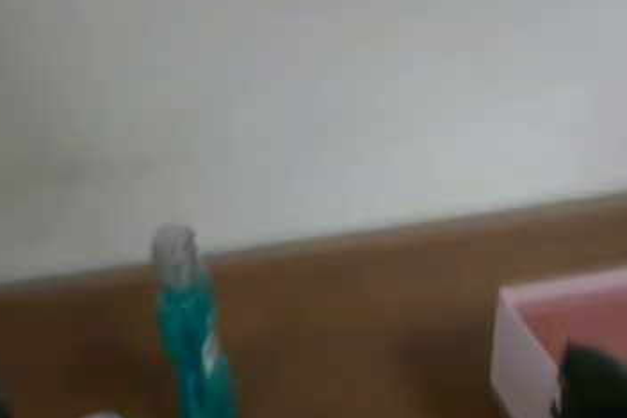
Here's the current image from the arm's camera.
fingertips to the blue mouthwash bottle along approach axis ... 0.239 metres
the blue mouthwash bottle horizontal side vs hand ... left
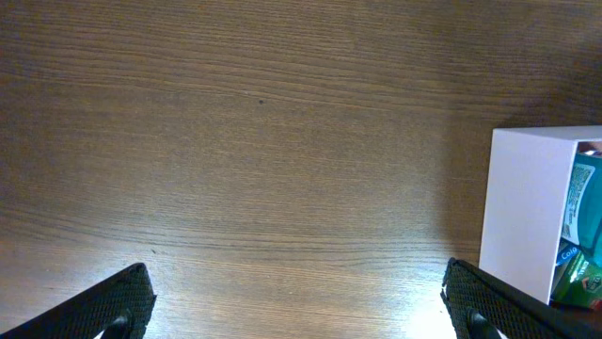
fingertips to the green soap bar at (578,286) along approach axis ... 0.148 metres
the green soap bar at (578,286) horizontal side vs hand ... right
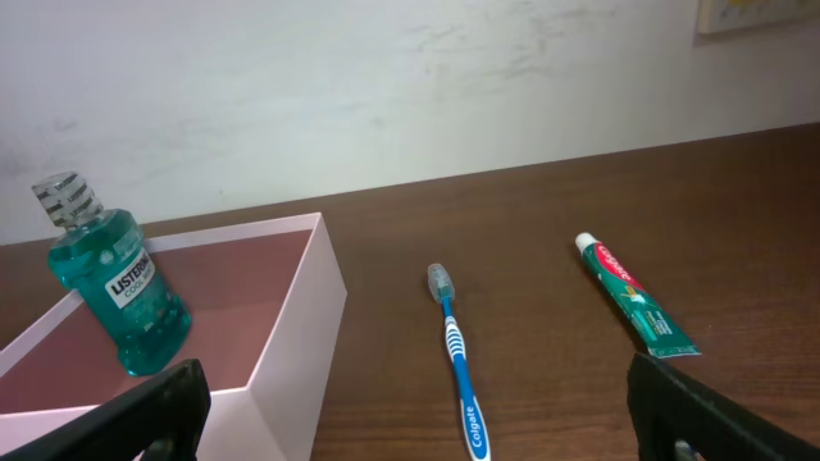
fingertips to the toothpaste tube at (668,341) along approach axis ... 0.154 metres
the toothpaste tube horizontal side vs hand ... right
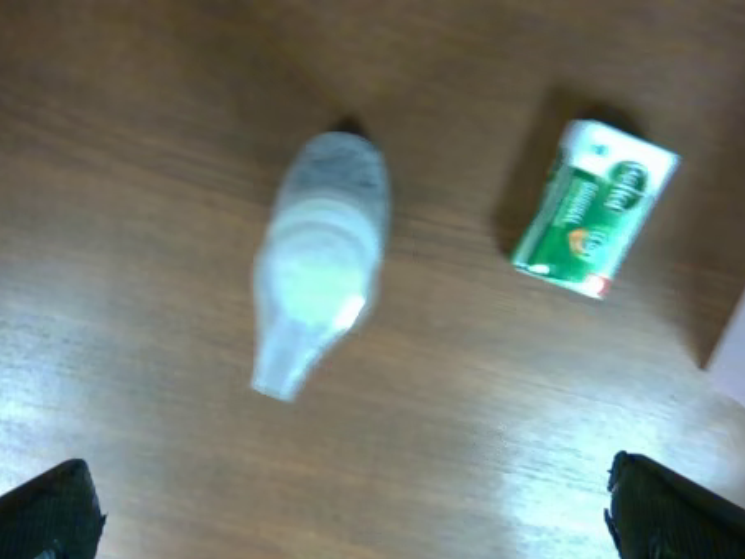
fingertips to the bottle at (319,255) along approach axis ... 0.080 metres
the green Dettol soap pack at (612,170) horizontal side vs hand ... right
